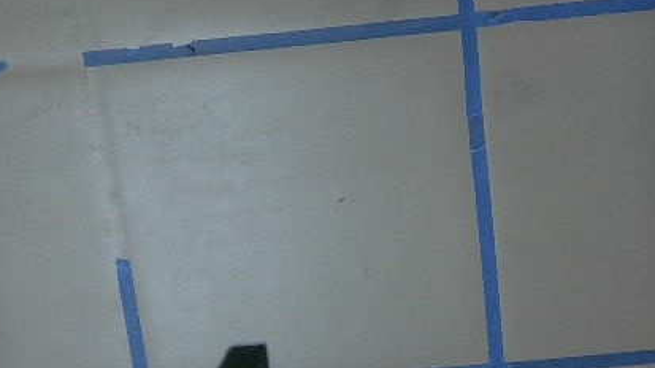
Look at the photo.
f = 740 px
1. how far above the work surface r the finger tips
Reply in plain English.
I'd estimate 32.2 cm.
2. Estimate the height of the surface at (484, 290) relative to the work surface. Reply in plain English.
Its height is 0.0 cm.
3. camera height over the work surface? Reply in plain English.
The camera is at 47.2 cm.
